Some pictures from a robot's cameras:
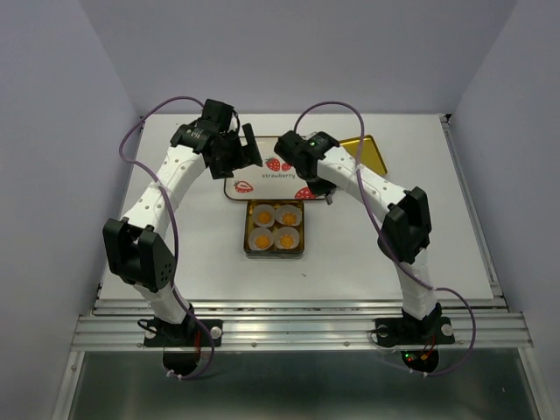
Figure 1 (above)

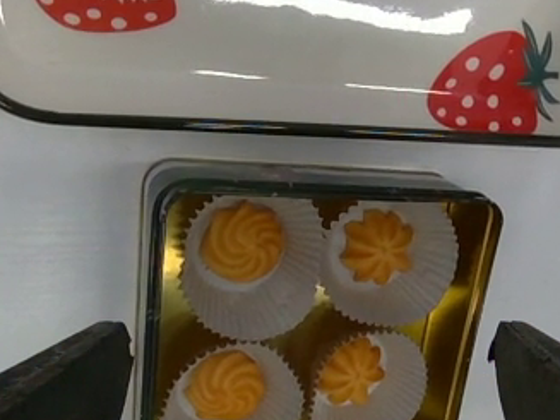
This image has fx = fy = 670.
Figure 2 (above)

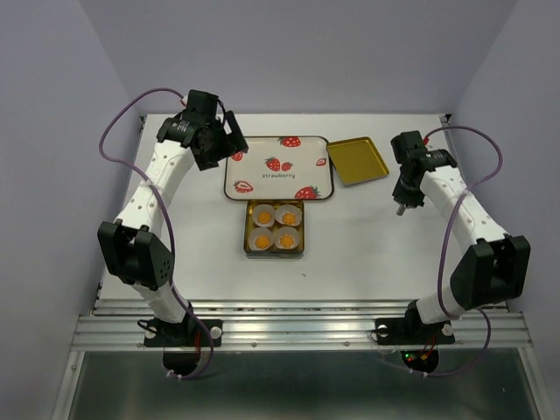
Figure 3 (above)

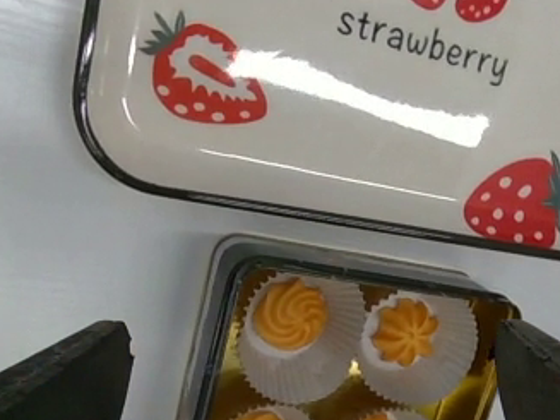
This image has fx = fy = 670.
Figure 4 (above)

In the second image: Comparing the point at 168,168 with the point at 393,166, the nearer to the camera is the point at 168,168.
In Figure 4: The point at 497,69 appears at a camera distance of 15.2 inches.
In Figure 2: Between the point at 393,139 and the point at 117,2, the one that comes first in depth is the point at 117,2.
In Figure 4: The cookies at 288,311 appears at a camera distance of 14.4 inches.
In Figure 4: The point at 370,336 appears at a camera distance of 15.7 inches.
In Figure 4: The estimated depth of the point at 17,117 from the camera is 12.7 inches.
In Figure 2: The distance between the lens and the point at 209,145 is 13.0 inches.
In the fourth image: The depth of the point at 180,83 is 13.3 inches.
